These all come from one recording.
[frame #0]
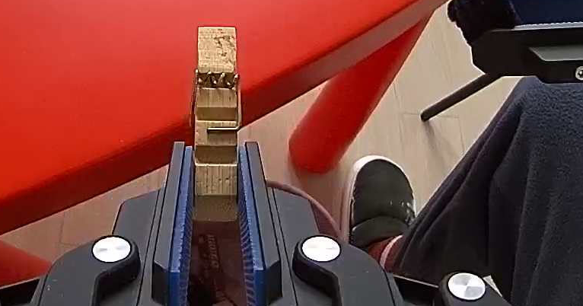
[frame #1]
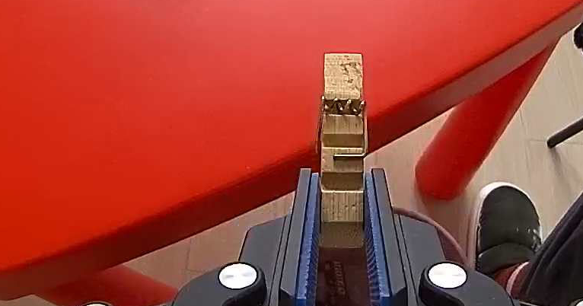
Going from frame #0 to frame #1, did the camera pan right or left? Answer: left
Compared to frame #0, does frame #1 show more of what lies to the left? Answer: yes
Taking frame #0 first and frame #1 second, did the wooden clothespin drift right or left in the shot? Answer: right
